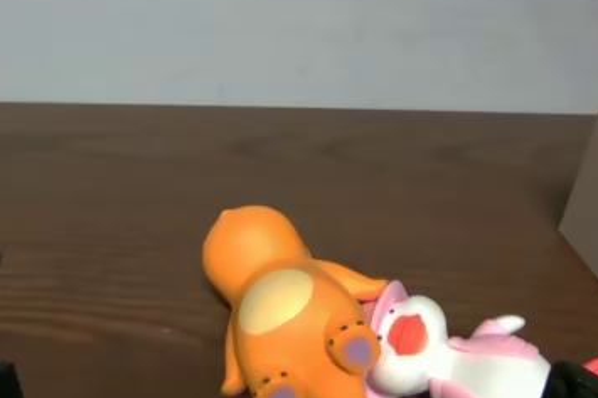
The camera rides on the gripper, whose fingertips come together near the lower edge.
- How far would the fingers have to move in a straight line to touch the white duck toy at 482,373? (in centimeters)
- 20 cm
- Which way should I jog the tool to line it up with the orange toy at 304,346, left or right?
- right
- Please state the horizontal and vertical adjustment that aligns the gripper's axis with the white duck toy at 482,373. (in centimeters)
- 10 cm to the right / 12 cm down
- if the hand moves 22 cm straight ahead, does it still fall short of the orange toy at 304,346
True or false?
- false
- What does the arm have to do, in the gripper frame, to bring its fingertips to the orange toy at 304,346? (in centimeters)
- 1 cm to the right / 10 cm down / 12 cm forward
